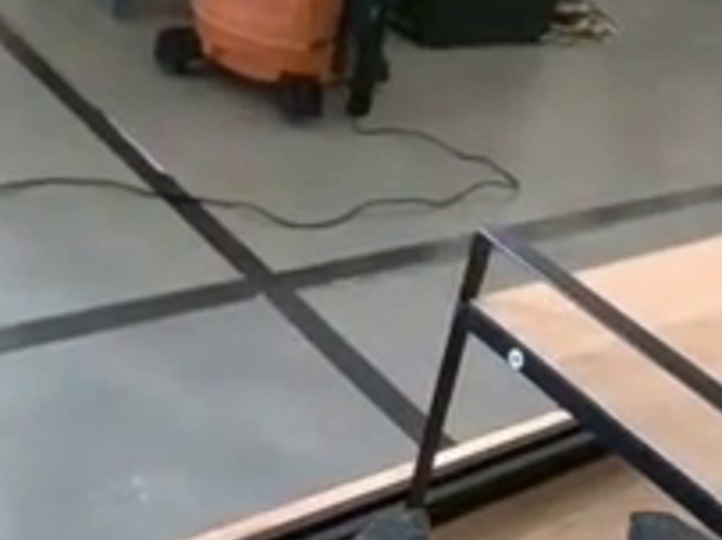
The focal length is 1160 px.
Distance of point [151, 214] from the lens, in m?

about 2.56 m

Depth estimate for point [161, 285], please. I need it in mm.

about 2321 mm

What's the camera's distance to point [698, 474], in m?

about 0.39 m

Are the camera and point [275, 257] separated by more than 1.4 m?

yes

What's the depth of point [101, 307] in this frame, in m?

about 2.21 m

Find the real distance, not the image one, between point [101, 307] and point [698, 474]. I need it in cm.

about 192 cm

